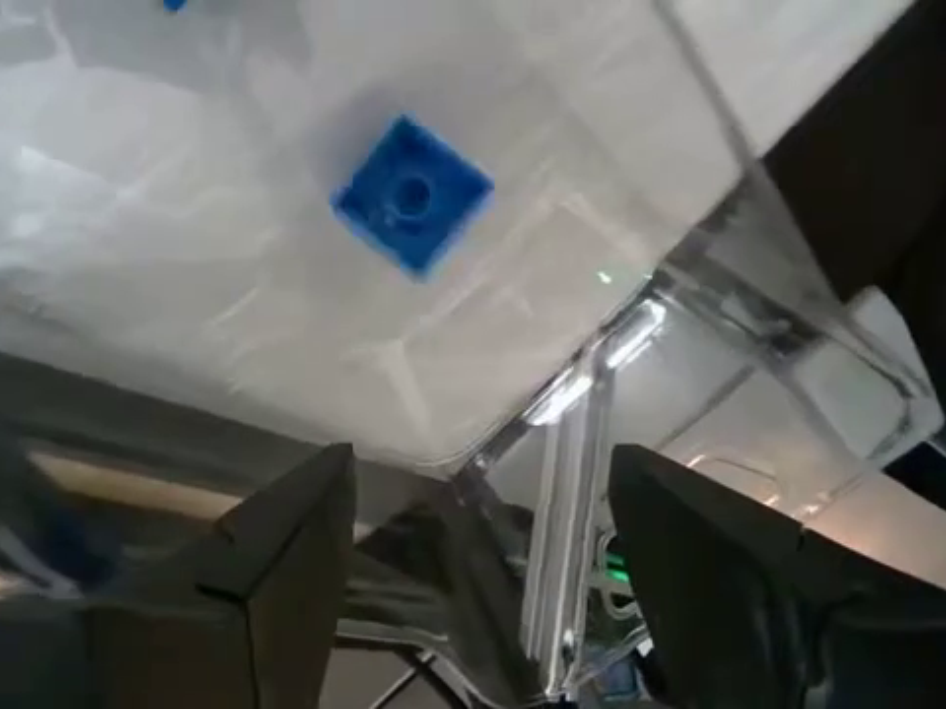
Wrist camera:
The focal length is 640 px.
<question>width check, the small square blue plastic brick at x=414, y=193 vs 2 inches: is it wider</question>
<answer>No</answer>
